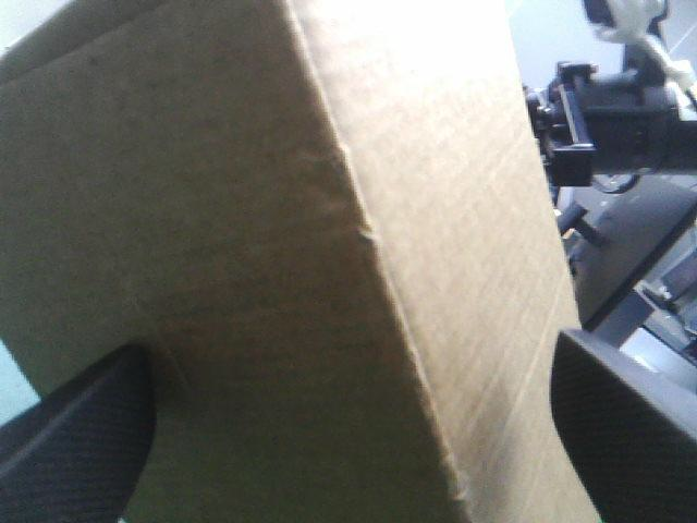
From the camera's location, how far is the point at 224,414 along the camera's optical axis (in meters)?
0.116

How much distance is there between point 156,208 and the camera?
102 millimetres

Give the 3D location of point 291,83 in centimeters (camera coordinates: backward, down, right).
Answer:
(-8.3, -2.3, -0.8)

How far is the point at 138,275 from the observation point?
11.0 cm

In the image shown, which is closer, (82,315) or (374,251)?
(374,251)

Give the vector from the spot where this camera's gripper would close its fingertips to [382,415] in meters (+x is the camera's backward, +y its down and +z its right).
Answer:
(0.020, 0.002, 0.006)

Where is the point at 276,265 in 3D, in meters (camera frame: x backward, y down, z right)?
(-0.097, 0.005, -0.012)

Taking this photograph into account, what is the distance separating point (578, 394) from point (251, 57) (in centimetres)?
8.8

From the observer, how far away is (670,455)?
80mm

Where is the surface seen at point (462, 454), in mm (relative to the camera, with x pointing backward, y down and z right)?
(-103, 42, 23)

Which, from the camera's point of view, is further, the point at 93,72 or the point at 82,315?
the point at 82,315

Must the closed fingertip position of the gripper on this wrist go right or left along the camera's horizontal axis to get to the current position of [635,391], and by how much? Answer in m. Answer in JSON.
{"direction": "right", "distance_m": 0.046}

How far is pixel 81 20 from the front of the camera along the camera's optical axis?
0.303 ft

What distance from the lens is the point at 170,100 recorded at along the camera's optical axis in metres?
0.092

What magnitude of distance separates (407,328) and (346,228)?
2.1cm

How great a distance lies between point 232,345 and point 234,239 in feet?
0.078

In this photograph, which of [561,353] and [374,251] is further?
[561,353]

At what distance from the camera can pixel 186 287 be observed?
0.106m

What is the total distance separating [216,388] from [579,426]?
0.074 m

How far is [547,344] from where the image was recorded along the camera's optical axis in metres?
0.163

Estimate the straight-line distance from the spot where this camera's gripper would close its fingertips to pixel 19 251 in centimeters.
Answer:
7.8

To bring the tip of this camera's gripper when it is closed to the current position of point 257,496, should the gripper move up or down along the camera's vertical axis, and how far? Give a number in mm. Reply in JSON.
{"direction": "down", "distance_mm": 27}

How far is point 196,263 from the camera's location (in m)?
0.103

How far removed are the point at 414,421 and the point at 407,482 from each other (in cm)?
1.5
